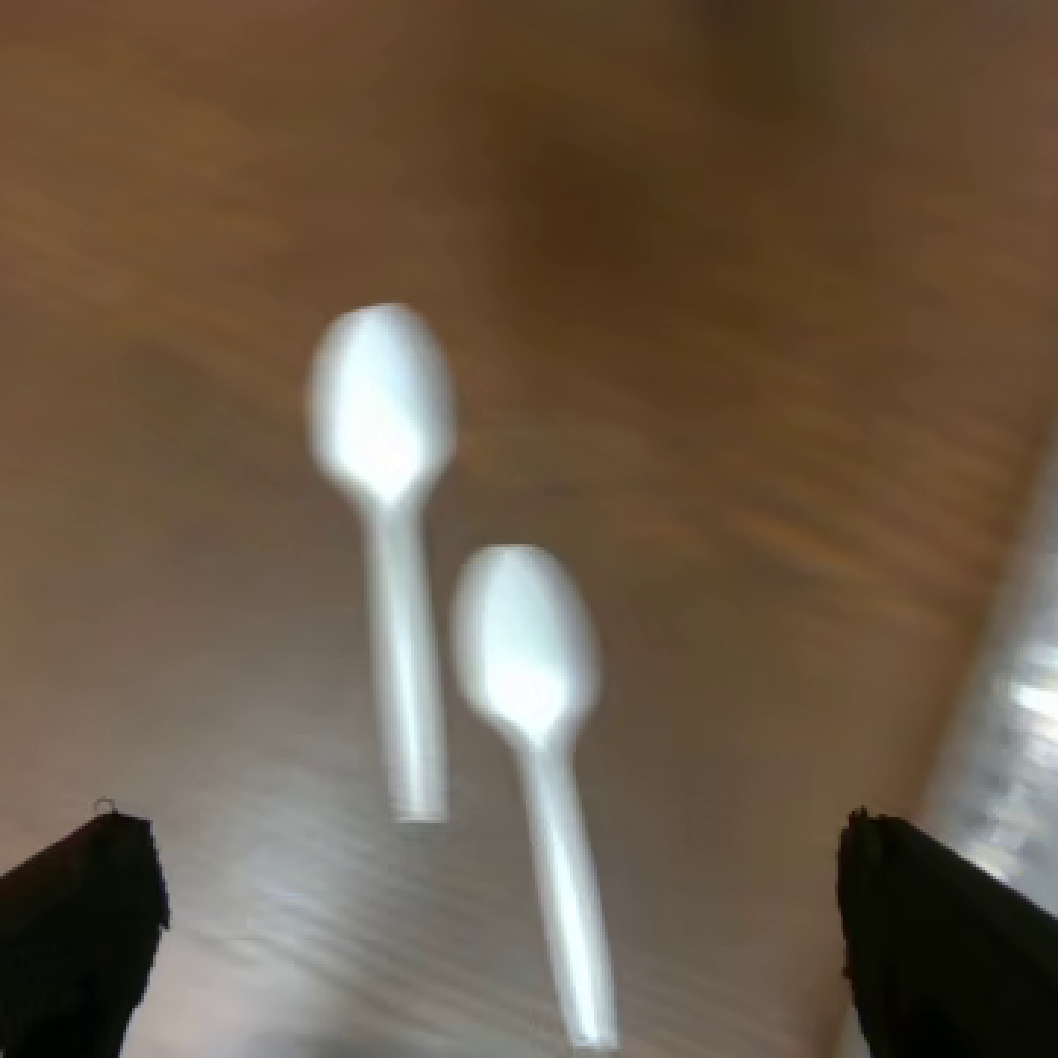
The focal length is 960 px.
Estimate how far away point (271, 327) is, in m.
0.311
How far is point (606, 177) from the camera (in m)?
0.312
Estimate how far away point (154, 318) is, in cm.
31.0
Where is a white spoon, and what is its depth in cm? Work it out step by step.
Pixel: (524, 636)
Edge pixels: (515, 548), (554, 973)
Size in pixels = √((554 − 515)² + (973 − 548)²) = 427 px
Actual size ≈ 14.2 cm
Depth = focal length × actual size / size in pixels = 960 × 14.2 / 427 = 31.9 cm
